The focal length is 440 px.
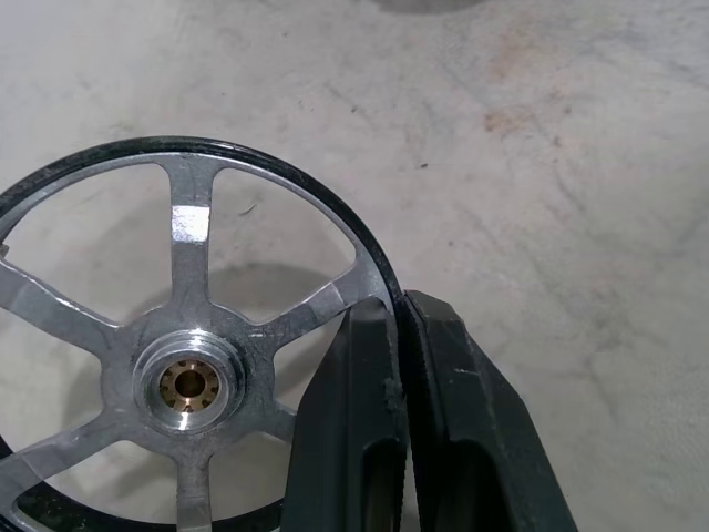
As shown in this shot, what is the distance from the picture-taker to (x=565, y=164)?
0.349 ft

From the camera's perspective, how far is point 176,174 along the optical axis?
89mm

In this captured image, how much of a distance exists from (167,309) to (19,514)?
5.1 cm

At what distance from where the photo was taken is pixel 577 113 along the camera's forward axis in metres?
0.108

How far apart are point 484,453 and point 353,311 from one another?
3.6 cm

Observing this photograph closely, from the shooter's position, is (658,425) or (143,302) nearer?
(658,425)

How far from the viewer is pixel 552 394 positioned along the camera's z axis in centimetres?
9.4

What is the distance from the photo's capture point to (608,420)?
9.0 centimetres

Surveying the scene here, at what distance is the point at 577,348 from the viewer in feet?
0.313

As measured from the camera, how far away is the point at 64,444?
0.280 feet

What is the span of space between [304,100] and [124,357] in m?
0.087

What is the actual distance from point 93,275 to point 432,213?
0.106 metres

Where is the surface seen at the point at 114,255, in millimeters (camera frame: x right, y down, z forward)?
(-76, -5, 138)

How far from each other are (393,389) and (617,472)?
0.186ft

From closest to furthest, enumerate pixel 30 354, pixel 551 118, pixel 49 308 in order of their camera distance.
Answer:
pixel 49 308 < pixel 551 118 < pixel 30 354

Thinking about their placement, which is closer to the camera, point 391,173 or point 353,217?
point 353,217

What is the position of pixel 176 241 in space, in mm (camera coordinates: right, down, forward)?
(-35, -6, 88)

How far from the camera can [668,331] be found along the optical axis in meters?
0.092

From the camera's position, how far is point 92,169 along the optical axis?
88 mm

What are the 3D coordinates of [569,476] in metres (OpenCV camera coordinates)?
(0.045, 0.042, 0.089)

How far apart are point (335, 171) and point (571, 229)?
6.2 centimetres

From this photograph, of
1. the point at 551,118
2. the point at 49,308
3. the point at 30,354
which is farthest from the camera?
the point at 30,354

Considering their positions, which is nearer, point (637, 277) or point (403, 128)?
point (637, 277)
